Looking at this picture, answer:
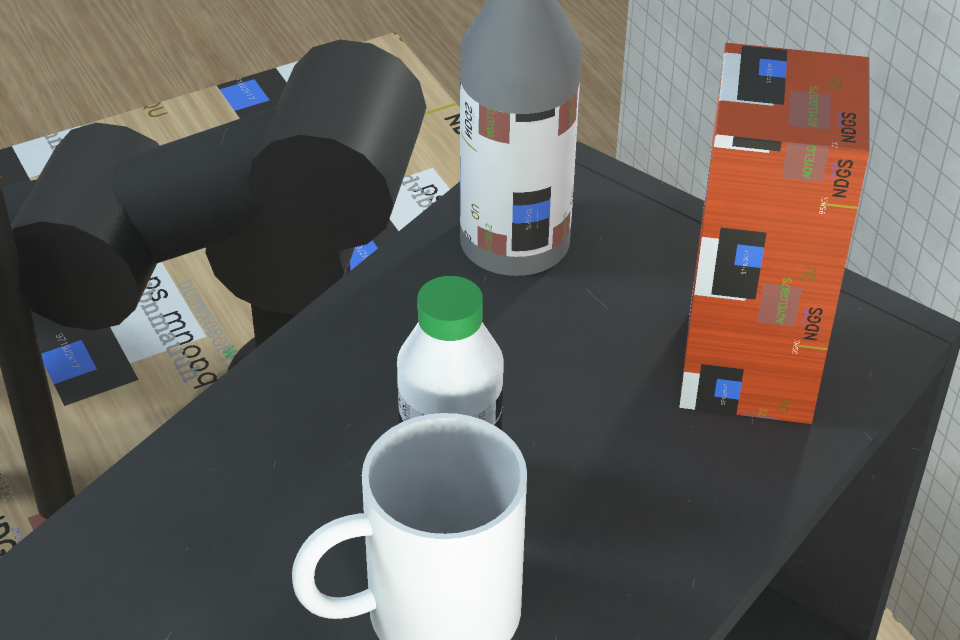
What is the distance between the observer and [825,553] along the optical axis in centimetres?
114.6

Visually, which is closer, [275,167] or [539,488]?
[539,488]

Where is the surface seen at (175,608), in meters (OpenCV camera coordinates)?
(-0.147, 0.139, 0.837)

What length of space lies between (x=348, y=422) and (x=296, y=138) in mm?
242

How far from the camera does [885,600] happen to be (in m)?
1.157

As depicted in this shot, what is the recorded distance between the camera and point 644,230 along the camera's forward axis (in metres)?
1.037

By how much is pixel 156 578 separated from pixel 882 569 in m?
0.498

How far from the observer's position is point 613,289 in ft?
3.282

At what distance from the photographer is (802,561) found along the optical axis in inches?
45.91

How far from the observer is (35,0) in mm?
2802

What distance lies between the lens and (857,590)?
1147 mm

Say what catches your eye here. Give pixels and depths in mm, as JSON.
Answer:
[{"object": "box", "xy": [775, 229], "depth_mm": 837}]

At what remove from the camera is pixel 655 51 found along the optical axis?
1833 millimetres

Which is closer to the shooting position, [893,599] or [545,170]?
[545,170]

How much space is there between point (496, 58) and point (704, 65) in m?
0.877

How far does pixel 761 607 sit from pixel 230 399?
1.456 feet

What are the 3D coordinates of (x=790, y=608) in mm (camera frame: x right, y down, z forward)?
(213, 198, 1192)

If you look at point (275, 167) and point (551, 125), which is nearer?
point (551, 125)
